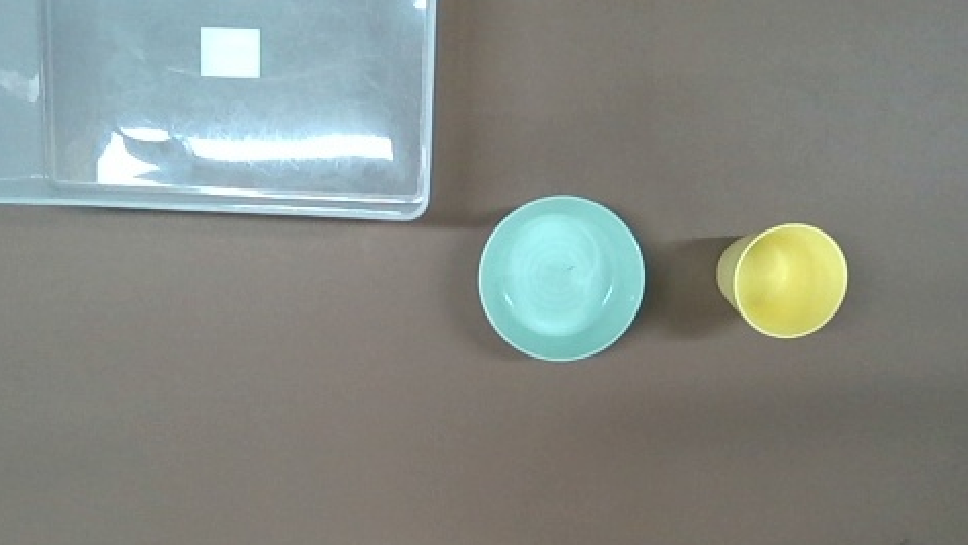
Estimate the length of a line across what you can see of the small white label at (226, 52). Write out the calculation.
Real size ≈ 4.4 cm
Edges: (201, 52), (258, 52)
Apparent size = 258 - 201 = 57 px
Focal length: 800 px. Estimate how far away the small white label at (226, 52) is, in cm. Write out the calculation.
Depth = focal length · real size / apparent size = 800 · 4.4 / 57 = 61.8 cm
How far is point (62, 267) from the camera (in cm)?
62.6
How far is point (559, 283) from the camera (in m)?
0.616
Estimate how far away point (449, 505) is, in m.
0.650
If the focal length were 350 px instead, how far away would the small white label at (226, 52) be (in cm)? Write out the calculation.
Depth = focal length · real size / apparent size = 350 · 4.4 / 57 = 27.0 cm
